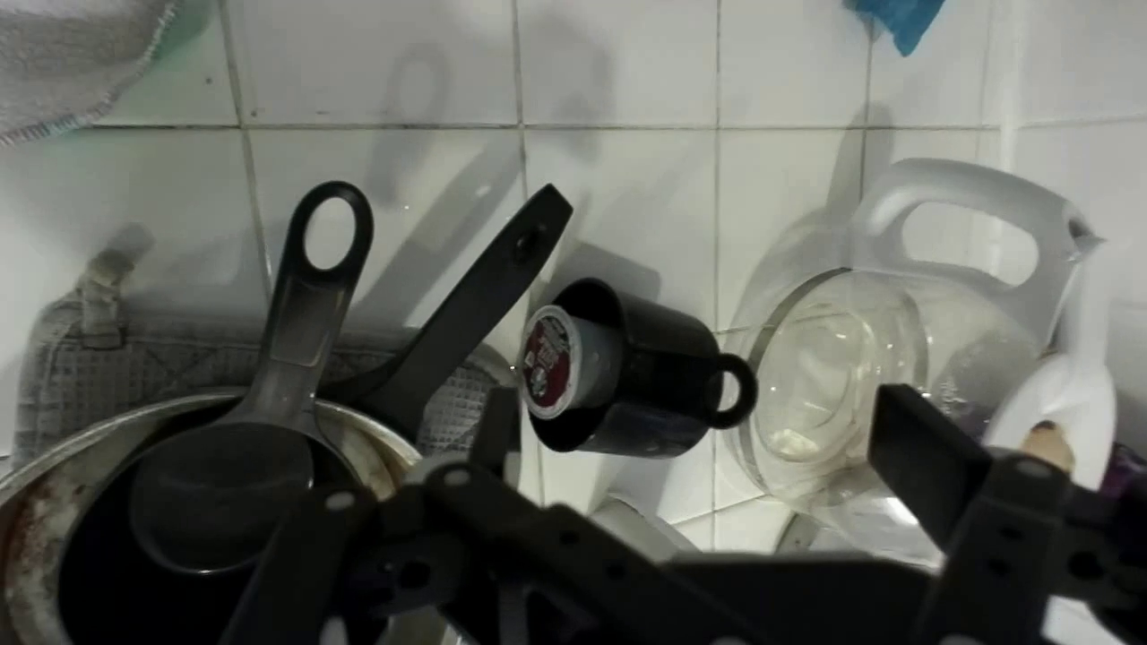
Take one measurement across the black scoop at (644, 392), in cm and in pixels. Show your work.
True size ≈ 6.4 cm
Edge pixels: (630, 455), (665, 306)
Size in pixels = √((665 - 630)² + (455 - 306)²) = 153 px
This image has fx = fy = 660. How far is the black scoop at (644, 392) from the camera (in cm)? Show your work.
Depth = focal length · true size / size in pixels = 660 · 6.4 / 153 = 27.6 cm
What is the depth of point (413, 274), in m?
0.285
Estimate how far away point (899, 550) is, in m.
0.343
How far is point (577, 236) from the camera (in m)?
0.317
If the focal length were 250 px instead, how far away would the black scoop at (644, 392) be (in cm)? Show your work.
Depth = focal length · true size / size in pixels = 250 · 6.4 / 153 = 10.5 cm
